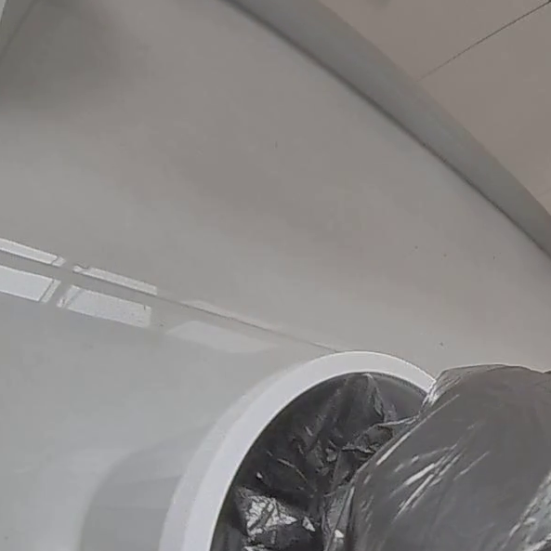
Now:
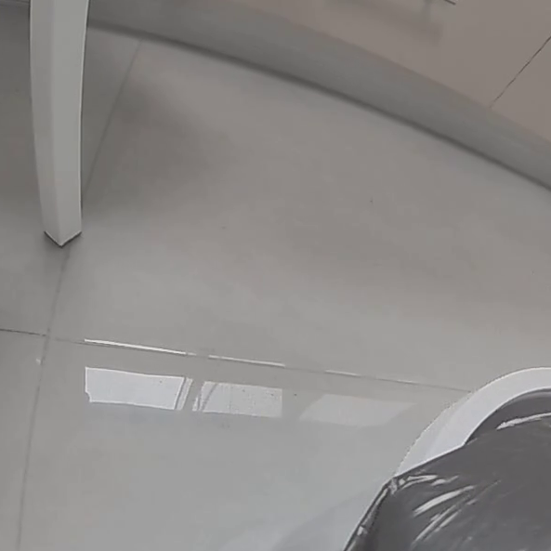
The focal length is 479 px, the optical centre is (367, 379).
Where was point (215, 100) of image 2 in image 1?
[145, 6]
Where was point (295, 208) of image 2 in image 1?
[198, 136]
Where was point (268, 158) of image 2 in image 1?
[184, 79]
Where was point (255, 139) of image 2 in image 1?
[175, 56]
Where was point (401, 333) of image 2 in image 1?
[275, 281]
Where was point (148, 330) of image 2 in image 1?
[26, 235]
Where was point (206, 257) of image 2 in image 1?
[98, 170]
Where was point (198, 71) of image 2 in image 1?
out of view
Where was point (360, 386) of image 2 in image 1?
[225, 325]
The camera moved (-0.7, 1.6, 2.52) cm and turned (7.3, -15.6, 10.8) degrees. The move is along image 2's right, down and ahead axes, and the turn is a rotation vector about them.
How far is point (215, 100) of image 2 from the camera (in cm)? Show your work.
Match in image 1: (145, 6)
Lens distortion: too large to triangulate
Depth ≈ 52.6 cm
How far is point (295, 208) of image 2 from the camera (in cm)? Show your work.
Match in image 1: (198, 136)
Lens distortion: too large to triangulate
Depth ≈ 51.7 cm
